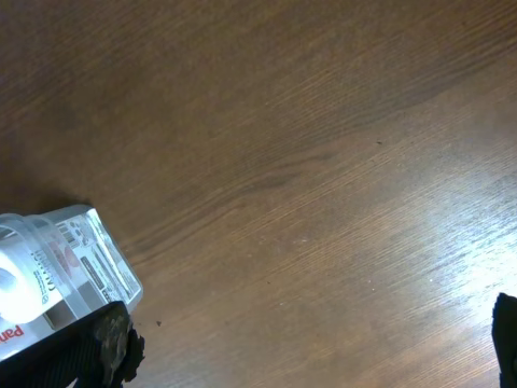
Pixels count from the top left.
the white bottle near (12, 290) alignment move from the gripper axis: Left by 7.9 in and down by 3.6 in
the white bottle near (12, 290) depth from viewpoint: 9.6 in
